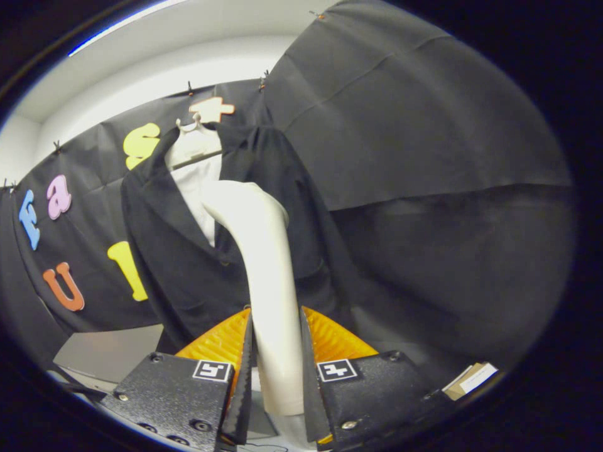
The white shirt located at [198, 181] lies at roughly 14 inches from the camera.
Relative to the camera, the white garment steamer located at [262, 263] sits at a depth of 5 inches.
In the depth comparison of the dark jacket located at [180, 263] and the point at [378, 207], the closer one is the dark jacket located at [180, 263].
As for the point at [354, 191] and the point at [367, 105], the farther away is the point at [354, 191].
Ranking the point at [197, 191] and the point at [364, 149] by depth, the farther comes out as the point at [364, 149].
